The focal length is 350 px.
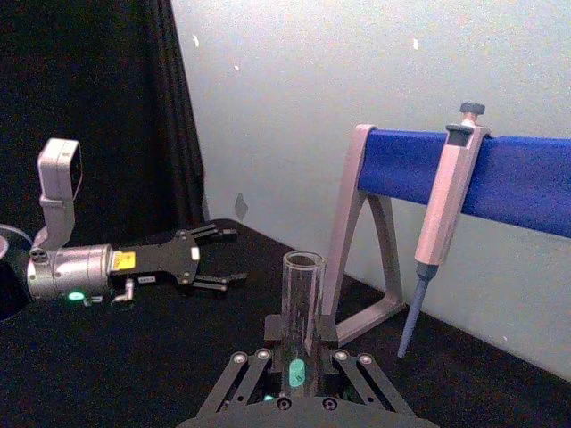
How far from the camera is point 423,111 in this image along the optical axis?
442 mm

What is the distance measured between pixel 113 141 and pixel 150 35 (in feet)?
0.959

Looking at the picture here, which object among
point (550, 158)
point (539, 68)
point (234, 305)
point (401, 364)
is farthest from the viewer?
point (234, 305)

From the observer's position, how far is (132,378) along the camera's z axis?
408 millimetres

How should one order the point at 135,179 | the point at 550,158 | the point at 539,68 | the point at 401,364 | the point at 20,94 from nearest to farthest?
the point at 550,158, the point at 539,68, the point at 401,364, the point at 20,94, the point at 135,179

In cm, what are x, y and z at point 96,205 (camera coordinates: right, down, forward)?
(-48.2, -2.3, 90.4)

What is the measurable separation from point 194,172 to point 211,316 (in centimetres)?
56.7

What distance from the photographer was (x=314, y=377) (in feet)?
0.467

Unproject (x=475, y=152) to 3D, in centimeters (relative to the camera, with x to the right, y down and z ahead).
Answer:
(15.4, -5.0, 28.1)

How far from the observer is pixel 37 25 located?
2.488 ft

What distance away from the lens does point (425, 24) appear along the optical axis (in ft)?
1.352

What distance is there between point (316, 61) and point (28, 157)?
0.685 metres

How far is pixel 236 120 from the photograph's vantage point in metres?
0.802

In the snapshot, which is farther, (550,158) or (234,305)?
(234,305)

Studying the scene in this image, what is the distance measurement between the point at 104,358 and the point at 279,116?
1.614 ft

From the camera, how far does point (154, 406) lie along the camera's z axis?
369 millimetres

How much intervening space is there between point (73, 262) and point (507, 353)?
0.505 m

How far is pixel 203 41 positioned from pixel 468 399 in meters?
0.854

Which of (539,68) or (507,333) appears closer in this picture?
(539,68)

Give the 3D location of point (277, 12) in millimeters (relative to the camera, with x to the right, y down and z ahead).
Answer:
(-11, -352, 610)

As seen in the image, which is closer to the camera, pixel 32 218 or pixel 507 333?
pixel 507 333

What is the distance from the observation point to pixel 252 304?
21.59 inches

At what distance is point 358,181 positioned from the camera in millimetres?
395
